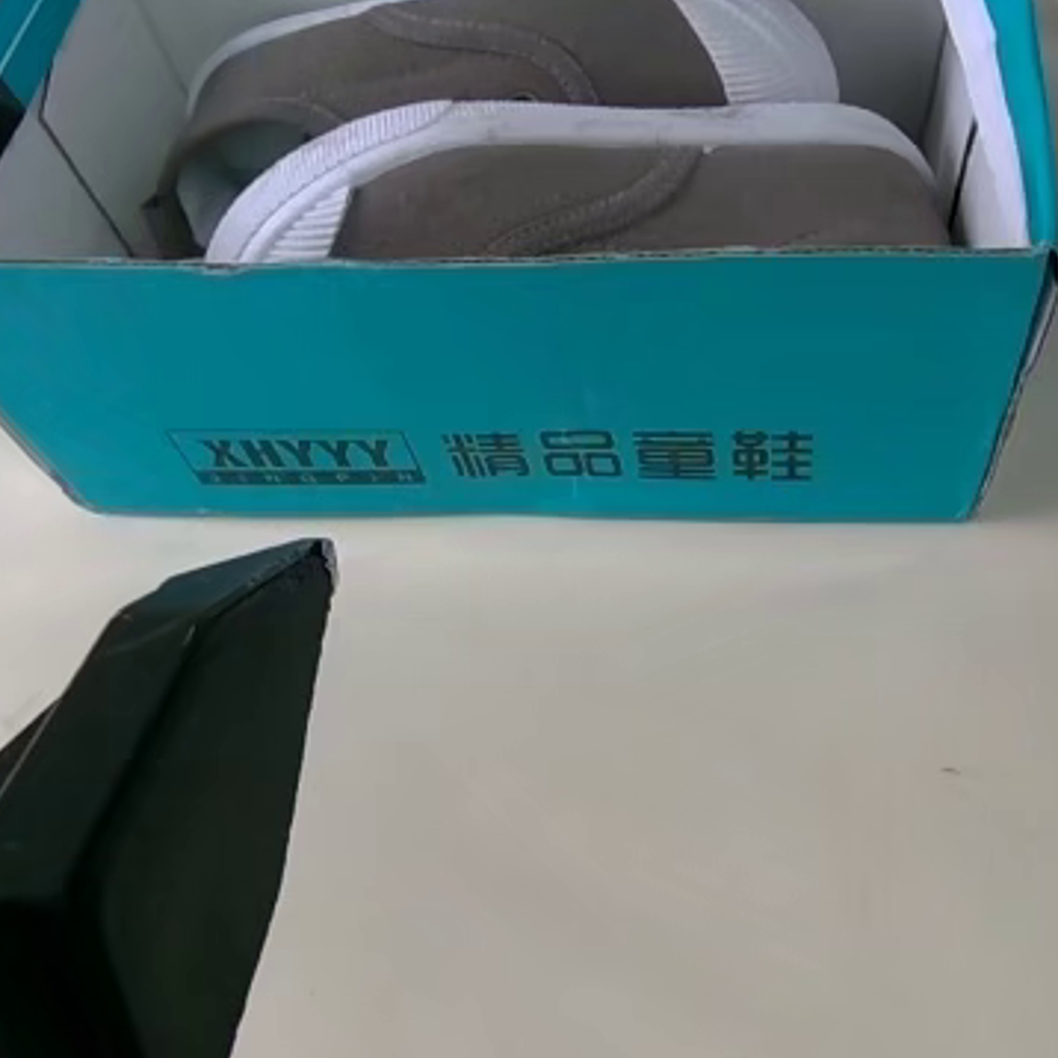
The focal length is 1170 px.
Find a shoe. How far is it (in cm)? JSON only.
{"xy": [424, 181], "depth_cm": 23.6}
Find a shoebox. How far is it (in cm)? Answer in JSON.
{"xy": [693, 382], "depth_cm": 21.8}
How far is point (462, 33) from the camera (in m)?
0.27
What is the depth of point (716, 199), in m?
0.24
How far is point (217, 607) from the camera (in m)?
0.08
